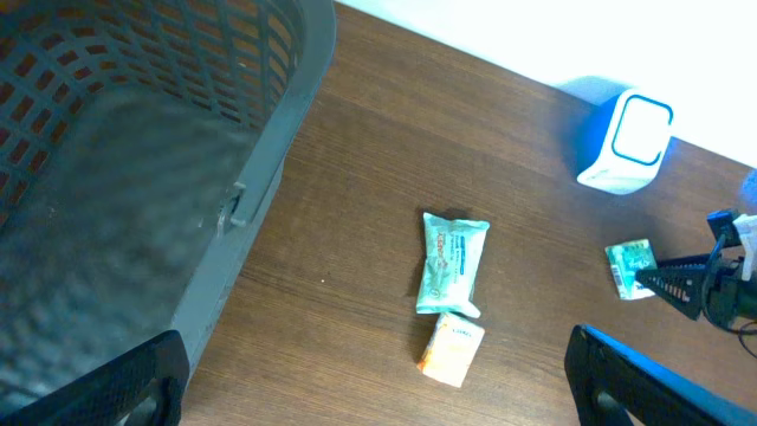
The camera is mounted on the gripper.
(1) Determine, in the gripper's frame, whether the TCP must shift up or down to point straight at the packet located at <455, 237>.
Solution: down
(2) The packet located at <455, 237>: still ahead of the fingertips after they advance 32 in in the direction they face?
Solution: no
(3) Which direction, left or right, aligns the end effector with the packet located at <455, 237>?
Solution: right
